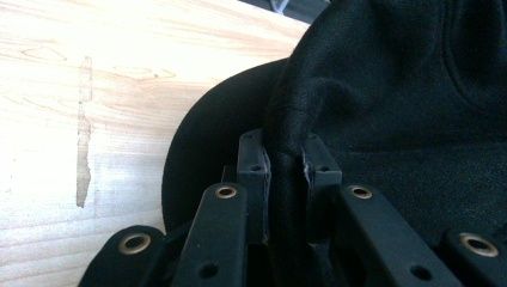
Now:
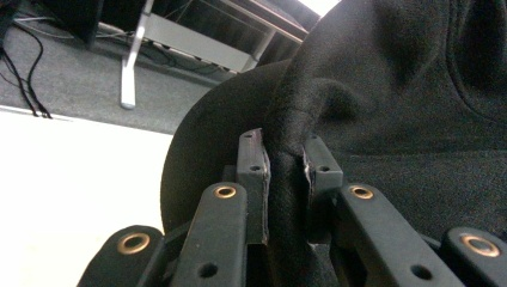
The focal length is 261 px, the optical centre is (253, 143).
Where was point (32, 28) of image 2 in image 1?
out of view
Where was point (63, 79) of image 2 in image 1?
out of view
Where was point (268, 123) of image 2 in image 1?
on the gripper
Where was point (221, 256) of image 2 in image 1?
on the gripper
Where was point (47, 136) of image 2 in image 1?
out of view
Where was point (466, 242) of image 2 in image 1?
on the gripper
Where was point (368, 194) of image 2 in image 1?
on the gripper
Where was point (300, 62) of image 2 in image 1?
moved
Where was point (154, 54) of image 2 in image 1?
out of view
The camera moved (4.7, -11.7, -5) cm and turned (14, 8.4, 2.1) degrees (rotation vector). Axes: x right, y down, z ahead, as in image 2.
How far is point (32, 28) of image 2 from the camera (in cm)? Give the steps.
Same point in image 1: out of view, so can't triangulate
Depth ~ 141.3 cm
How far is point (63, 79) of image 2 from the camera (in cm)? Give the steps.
Same point in image 1: out of view, so can't triangulate
Depth ~ 127.5 cm
